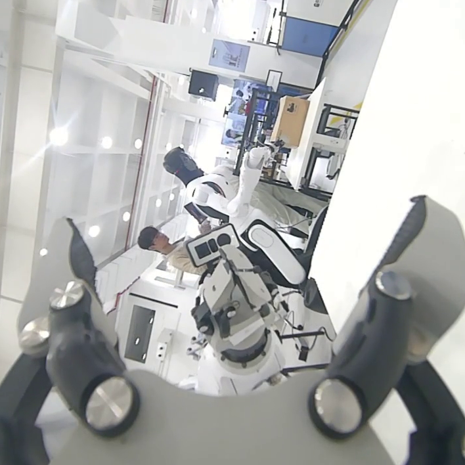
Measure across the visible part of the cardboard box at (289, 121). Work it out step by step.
Physical size ~ 26.8 cm
Opposite edges: (284, 143), (296, 97)
Size in pixels = sqrt((296 - 284)**2 + (143 - 97)**2) = 48 px
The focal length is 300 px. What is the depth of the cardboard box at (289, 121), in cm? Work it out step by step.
Depth = focal length * physical size / size in pixels = 300 * 26.8 / 48 = 167.5 cm
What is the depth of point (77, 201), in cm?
415.9
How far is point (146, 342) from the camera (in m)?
4.86
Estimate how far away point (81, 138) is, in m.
3.86
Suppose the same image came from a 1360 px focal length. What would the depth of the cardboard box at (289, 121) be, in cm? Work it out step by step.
Depth = focal length * physical size / size in pixels = 1360 * 26.8 / 48 = 759.3 cm
